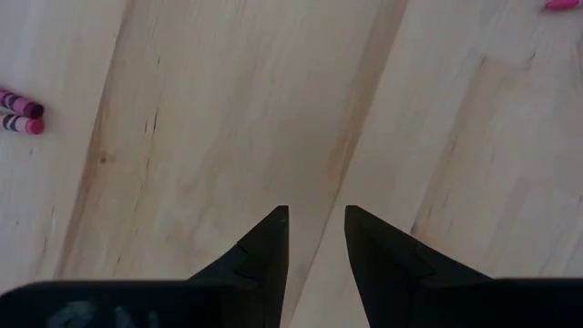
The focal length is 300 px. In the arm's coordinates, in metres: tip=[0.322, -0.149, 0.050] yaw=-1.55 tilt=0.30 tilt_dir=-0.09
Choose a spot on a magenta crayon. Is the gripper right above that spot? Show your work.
Magenta crayon: pixel (21, 105)
Going straight down, the gripper lands at: (309, 195)
Gap right in the picture ≈ -0.149 m
Gap up in the picture ≈ 0.049 m
Picture right, in the arm's axes = (cos(yaw), sin(yaw)) = (cos(-1.55), sin(-1.55)) = (0.021, -1.000)
Picture up, in the arm's axes = (-sin(yaw), cos(yaw)) = (1.000, 0.021)
Move = gap right × picture right + gap up × picture up = -0.149 × (0.021, -1.000) + 0.049 × (1.000, 0.021) = (0.046, 0.150) m
Target = tip + move = (0.322, -0.149) + (0.046, 0.150) = (0.368, 0.001) m
Distance to move = √(0.046² + 0.150²) = 0.157 m
Lined up (within 0.02 m)? 0.157 ≥ 0.02, so no
